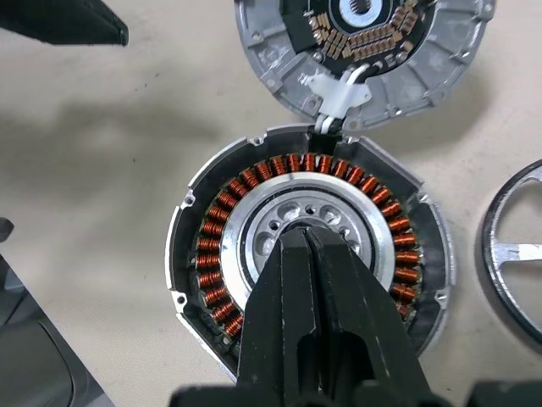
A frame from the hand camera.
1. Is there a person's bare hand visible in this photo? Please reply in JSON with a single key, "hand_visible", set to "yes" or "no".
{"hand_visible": "no"}
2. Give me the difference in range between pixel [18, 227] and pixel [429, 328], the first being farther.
Approx. 4.8 cm.
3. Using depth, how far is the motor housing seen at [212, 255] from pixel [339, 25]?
Approx. 9.8 cm.
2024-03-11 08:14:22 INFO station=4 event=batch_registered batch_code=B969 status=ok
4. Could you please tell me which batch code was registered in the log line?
B969
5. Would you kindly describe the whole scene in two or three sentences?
An opened motor sits on a light, worn-looking surface, with copper windings arranged around a silvery metal centre and black gripper fingers in front of it. Above it lies a grey metal cover with a dark circuit board, joined by white wiring. Part of a ring-shaped piece with a metal spoke is visible at the right edge.
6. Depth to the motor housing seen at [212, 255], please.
Approx. 12.0 cm.
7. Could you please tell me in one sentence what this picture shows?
It shows a black gripper reaching towards an opened electric motor with a ring of copper coils, lying on a pale surface.
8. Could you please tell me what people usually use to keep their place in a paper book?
A bookmark.
